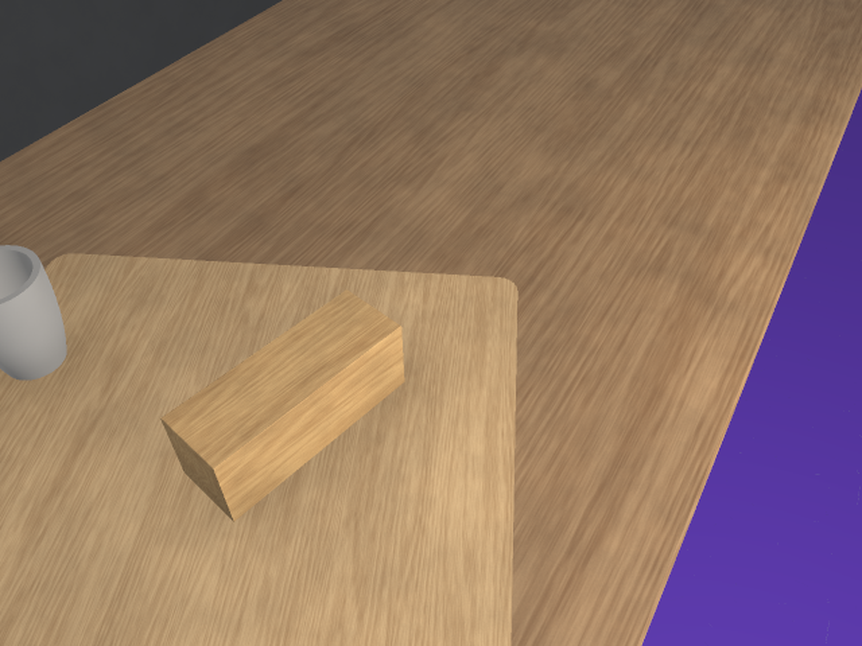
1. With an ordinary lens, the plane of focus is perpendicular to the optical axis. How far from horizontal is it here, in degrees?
44 degrees
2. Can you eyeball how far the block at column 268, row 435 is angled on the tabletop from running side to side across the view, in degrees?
47 degrees
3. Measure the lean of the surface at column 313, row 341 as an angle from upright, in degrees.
90 degrees
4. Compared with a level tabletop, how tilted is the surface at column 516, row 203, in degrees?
0 degrees
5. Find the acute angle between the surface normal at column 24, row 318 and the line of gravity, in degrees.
87 degrees
